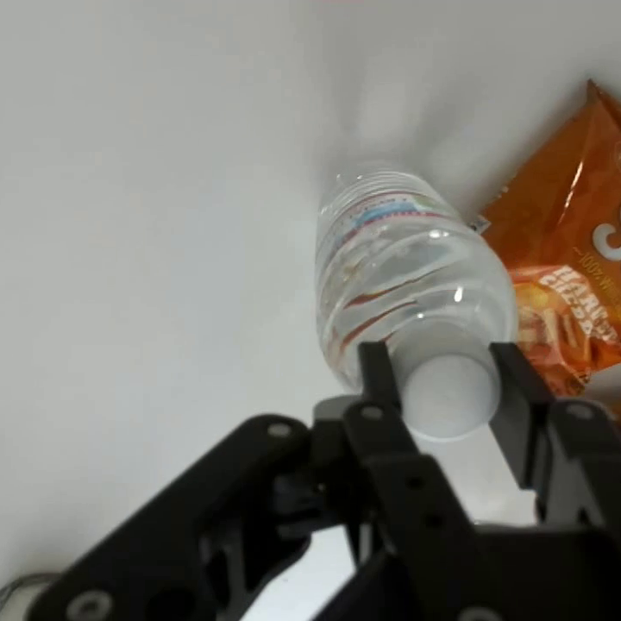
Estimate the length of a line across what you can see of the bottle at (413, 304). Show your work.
Actual size ≈ 6.3 cm
Opposite edges: (315, 304), (515, 304)
Apparent size = 515 - 315 = 200 px
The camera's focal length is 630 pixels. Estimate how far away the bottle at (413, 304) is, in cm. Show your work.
Distance = focal length · actual size / apparent size = 630 · 6.3 / 200 = 19.8 cm
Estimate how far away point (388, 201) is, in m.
0.224
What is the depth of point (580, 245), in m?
0.307
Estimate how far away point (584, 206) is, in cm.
30.8
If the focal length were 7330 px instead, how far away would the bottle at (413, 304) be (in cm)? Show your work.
Distance = focal length · actual size / apparent size = 7330 · 6.3 / 200 = 230.9 cm
